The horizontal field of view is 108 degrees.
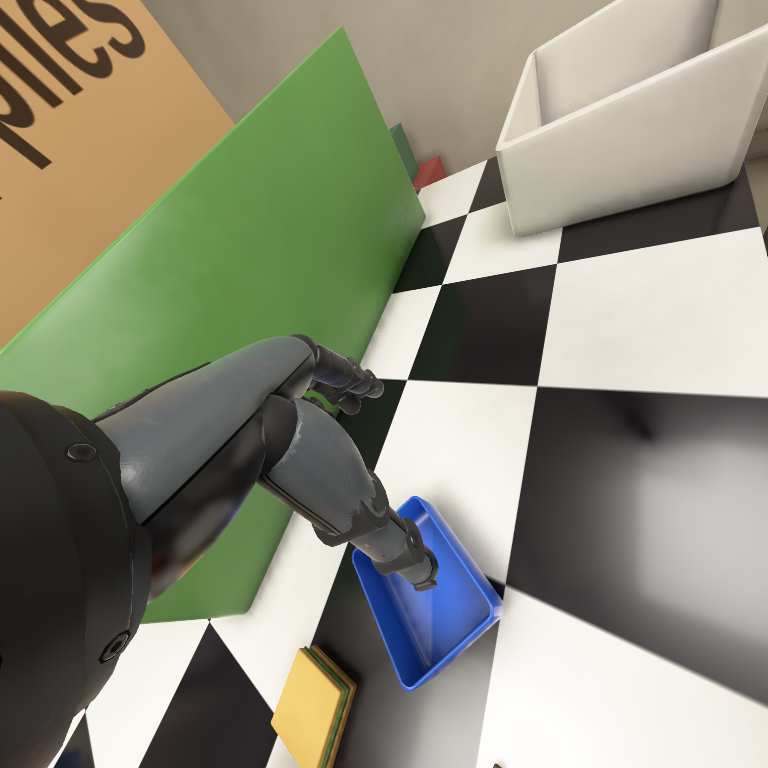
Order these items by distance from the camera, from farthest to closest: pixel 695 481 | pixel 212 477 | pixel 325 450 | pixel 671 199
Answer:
1. pixel 671 199
2. pixel 695 481
3. pixel 325 450
4. pixel 212 477

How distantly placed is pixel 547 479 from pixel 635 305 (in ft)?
0.84

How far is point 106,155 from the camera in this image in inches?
14.76

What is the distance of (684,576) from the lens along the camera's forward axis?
229 millimetres

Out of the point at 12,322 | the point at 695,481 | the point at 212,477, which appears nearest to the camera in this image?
the point at 212,477

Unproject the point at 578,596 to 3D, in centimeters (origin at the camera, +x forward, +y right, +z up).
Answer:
(25.4, 17.7, -19.3)

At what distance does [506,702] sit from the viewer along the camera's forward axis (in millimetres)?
244

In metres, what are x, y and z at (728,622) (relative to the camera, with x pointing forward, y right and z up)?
(0.207, 0.256, -0.177)

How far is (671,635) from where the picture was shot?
0.713 feet

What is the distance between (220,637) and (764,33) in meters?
0.97

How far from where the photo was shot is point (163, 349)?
321 mm

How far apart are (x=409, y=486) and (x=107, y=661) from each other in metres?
0.37

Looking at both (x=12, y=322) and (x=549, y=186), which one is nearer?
(x=12, y=322)

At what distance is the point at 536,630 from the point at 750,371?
1.058 feet

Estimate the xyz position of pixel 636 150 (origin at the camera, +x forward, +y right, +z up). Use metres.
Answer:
(0.374, 0.339, 0.313)

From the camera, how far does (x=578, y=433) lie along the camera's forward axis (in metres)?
0.32

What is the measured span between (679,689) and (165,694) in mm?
642

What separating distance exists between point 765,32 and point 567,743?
0.67 meters

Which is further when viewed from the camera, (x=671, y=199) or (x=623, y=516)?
(x=671, y=199)

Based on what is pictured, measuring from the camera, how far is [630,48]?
0.51 metres

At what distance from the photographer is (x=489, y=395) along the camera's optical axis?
15.76 inches

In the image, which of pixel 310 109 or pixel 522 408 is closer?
pixel 522 408

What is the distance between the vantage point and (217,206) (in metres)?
0.36
